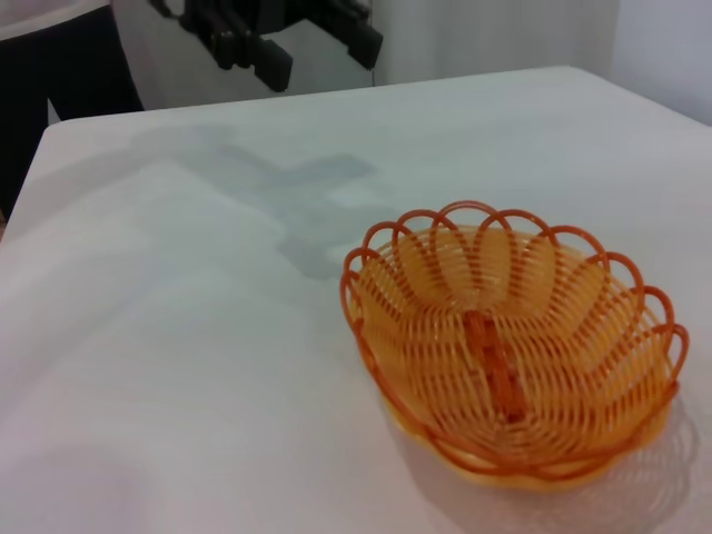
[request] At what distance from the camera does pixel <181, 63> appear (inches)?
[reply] 73.7in.
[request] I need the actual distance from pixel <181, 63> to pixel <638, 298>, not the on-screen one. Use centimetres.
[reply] 177.1cm.
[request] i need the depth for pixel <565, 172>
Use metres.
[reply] 0.556m.
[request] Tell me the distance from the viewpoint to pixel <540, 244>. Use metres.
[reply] 0.370m.
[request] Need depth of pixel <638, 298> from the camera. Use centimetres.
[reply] 32.3cm.
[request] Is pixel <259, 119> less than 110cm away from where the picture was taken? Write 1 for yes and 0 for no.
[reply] 1
